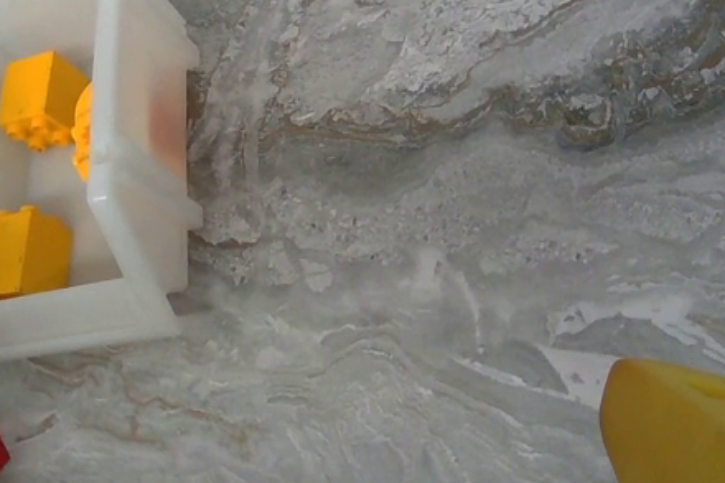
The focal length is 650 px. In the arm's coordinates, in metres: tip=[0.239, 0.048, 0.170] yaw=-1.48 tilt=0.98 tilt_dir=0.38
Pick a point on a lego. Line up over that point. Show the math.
Lego: at (23, 248)
Where the gripper would land: (463, 446)
Error right in the picture ≈ -0.178 m
Error up in the picture ≈ 0.086 m
Picture right, in the arm's axes = (cos(yaw), sin(yaw)) = (cos(-1.48), sin(-1.48)) = (0.091, -0.996)
Picture up, in the arm's axes = (-sin(yaw), cos(yaw)) = (0.996, 0.091)
Move = error right × picture right + error up × picture up = -0.178 × (0.091, -0.996) + 0.086 × (0.996, 0.091) = (0.069, 0.185) m
Goal = tip + move = (0.239, 0.048) + (0.069, 0.185) = (0.308, 0.233) m
Length of the move = √(0.069² + 0.185²) = 0.197 m
Lined up to begin with (within 0.02 m)? 0.197 ≥ 0.02, so no
